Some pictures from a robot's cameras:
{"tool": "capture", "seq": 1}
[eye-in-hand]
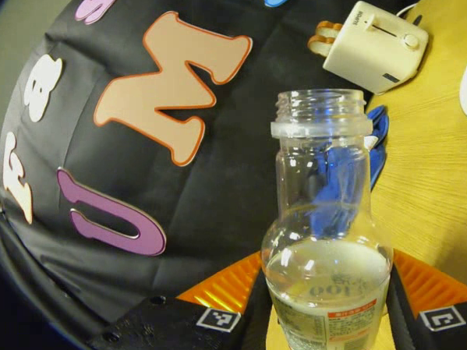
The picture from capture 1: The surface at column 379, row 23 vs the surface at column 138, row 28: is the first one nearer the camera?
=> yes
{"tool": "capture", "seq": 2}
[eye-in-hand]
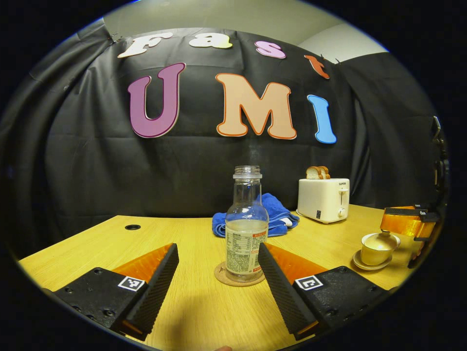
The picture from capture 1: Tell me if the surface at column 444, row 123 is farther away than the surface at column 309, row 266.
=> yes
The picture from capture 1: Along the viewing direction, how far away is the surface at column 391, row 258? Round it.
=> Around 9 cm.
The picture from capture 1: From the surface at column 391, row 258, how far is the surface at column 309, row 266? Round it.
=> They're about 4 cm apart.
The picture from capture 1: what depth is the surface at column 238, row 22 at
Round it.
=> It's 49 cm away.
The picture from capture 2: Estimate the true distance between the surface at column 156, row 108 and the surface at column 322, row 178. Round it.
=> Close to 62 cm.
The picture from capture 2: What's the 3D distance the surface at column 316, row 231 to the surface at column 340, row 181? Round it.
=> ~18 cm
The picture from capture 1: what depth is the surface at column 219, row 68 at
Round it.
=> Somewhere near 50 cm.
